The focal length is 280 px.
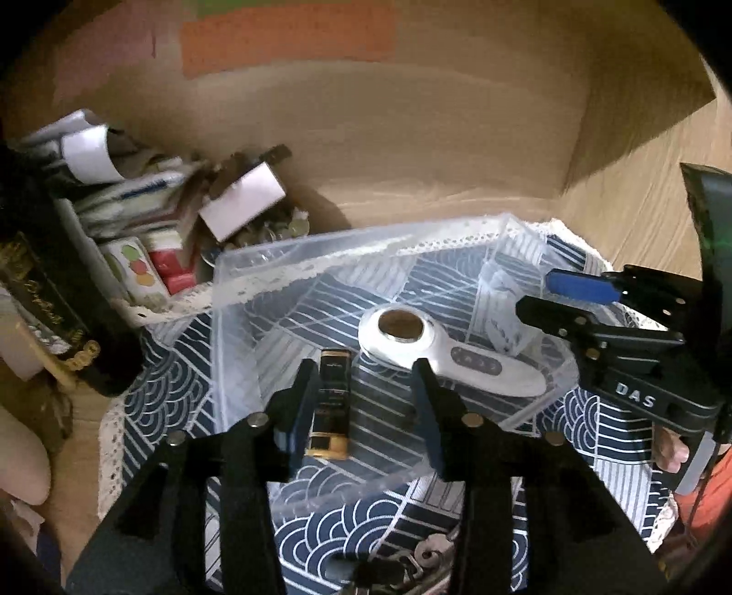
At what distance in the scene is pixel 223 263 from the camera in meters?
0.167

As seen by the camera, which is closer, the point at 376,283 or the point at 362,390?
the point at 362,390

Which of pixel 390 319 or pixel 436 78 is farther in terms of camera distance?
pixel 436 78

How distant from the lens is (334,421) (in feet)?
0.526

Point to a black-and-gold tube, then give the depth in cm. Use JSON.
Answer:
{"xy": [331, 403], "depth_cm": 16.9}

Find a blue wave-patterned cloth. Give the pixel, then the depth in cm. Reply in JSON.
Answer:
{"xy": [160, 394], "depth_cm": 16.3}

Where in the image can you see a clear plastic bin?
(238, 293)

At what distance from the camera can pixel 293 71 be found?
0.190 metres

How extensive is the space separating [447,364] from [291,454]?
0.133m

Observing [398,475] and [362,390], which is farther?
[362,390]

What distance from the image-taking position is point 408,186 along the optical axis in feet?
1.031

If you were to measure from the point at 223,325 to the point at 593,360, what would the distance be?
18.2 centimetres

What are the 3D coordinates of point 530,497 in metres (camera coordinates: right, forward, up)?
(0.044, 0.050, -0.052)

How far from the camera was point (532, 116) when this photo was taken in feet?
0.865

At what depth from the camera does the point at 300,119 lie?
22.9cm

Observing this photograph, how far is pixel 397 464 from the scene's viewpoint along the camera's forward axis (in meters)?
0.153

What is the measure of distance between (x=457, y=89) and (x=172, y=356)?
37.7 centimetres

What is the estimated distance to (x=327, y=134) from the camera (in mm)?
248

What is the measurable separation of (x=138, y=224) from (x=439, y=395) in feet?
0.696

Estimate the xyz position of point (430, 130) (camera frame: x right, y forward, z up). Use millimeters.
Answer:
(73, 267, 185)

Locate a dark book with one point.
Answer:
[50,302]
